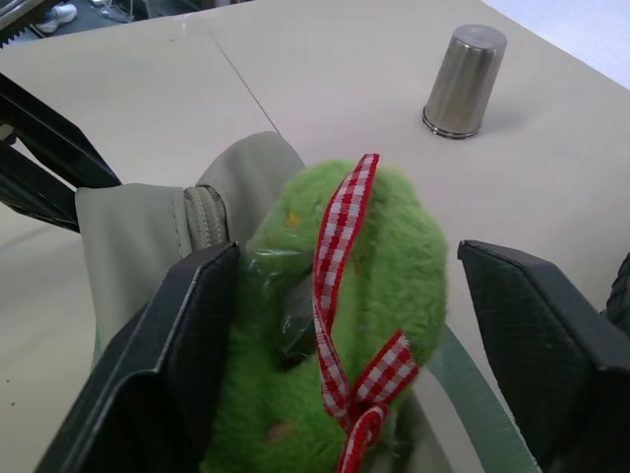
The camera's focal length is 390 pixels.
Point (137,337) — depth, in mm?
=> 61 millimetres
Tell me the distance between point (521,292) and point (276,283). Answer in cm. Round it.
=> 5 centimetres
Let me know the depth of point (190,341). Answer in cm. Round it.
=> 6 centimetres
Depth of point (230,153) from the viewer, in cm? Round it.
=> 13 centimetres
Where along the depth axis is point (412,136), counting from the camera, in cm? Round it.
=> 38 centimetres
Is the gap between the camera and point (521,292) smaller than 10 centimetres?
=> Yep
